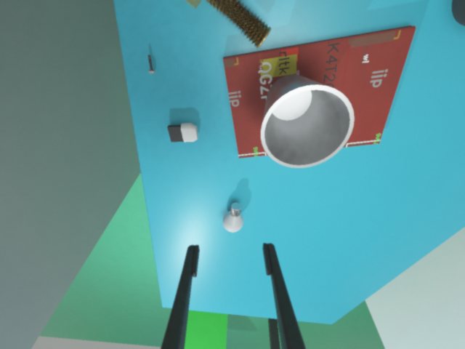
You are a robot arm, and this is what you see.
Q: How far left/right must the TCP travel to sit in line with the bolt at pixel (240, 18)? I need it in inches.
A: right: 0.4 inches
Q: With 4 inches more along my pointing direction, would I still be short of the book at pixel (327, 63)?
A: yes
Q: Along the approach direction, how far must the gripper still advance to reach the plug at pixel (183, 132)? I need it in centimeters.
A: 16.3 centimeters
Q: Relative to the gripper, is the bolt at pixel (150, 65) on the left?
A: yes
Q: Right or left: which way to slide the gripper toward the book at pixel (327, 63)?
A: right
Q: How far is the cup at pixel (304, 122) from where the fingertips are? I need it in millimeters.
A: 161 millimeters
